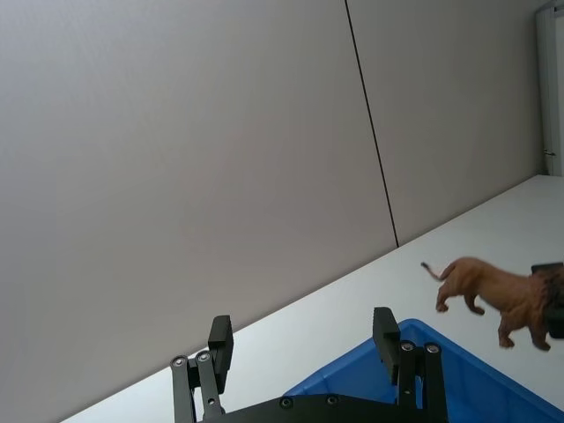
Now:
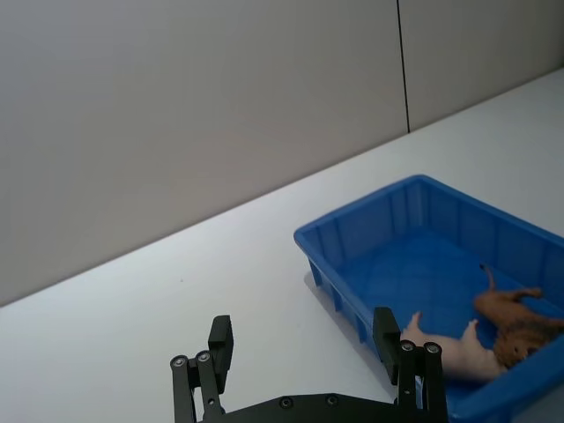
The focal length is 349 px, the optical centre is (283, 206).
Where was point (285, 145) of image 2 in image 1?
[272, 271]
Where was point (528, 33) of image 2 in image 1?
[499, 146]
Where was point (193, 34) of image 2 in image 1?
[176, 174]
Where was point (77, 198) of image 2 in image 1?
[47, 347]
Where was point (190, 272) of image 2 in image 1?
out of view
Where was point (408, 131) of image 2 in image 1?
[397, 245]
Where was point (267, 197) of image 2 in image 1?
[255, 328]
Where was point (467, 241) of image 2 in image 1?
[475, 402]
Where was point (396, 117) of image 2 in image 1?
[383, 232]
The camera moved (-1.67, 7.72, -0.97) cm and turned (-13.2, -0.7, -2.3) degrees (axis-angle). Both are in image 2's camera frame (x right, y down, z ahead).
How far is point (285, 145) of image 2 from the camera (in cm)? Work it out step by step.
Same point in image 1: (272, 271)
Lens distortion: small
Corrected for the turn = (272, 271) rotated by (13.2, 0.7, 2.3) degrees = (275, 189)
Shift in y = 189 − 145 = 44 px
Pixels from centre = 189 − 206 = -17 px
Depth = (focal length × move down − pixels from centre × move ahead) / shift = (349 × 7.72 − (-17) × (-0.97)) / 44 = (2694.28 − 16.49) / 44 = 2677.79 / 44 = 60.9 cm
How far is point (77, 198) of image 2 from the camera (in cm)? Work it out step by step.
Same point in image 1: (47, 347)
Lens distortion: small
Corrected for the turn = (47, 347) rotated by (13.2, 0.7, 2.3) degrees = (63, 251)
Shift in y = 251 − 198 = 53 px
Pixels from centre = 251 − 206 = 45 px
Depth = (focal length × move down − pixels from centre × move ahead) / shift = (349 × 7.72 − 45 × (-0.97)) / 53 = (2694.28 − (-43.65)) / 53 = 2737.93 / 53 = 51.7 cm
